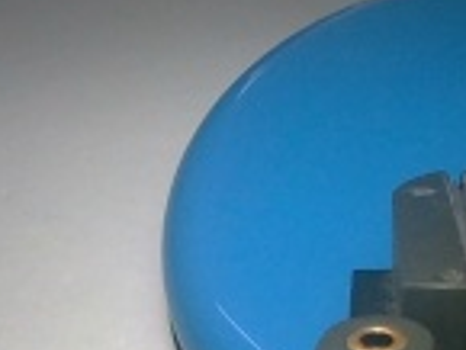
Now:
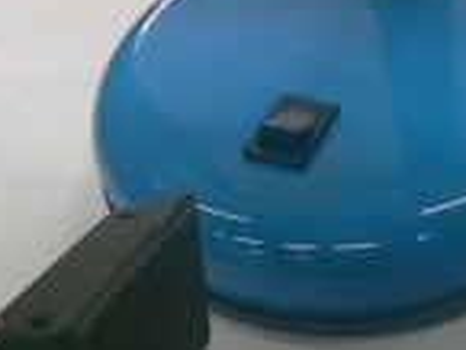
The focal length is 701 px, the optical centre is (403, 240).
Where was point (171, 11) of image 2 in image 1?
[262, 92]
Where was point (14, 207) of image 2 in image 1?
[52, 338]
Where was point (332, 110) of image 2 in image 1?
out of view
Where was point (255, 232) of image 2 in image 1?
out of view
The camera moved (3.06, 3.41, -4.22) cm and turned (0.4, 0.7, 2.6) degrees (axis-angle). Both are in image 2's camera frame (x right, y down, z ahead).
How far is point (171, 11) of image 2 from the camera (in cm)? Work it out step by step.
Match in image 1: (262, 92)
Lens distortion: small
Corrected for the turn = (262, 92) rotated by (-0.4, -0.7, -2.6) degrees = (247, 103)
Shift in y = 103 - 11 = 92 px
Pixels from centre = 103 - 240 = -137 px
Depth = (focal length · move down - pixels from centre · move ahead) / shift = (701 · 3.41 - (-137) · (-4.22)) / 92 = (2390.41 - 578.14) / 92 = 1812.27 / 92 = 19.7 cm
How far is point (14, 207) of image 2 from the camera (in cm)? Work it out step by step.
Match in image 1: (52, 338)
Lens distortion: small
Corrected for the turn = (52, 338) rotated by (-0.4, -0.7, -2.6) degrees = (46, 360)
Shift in y = 360 - 207 = 153 px
Pixels from centre = 360 - 240 = 120 px
Depth = (focal length · move down - pixels from centre · move ahead) / shift = (701 · 3.41 - 120 · (-4.22)) / 153 = (2390.41 - (-506.4)) / 153 = 2896.81 / 153 = 18.9 cm
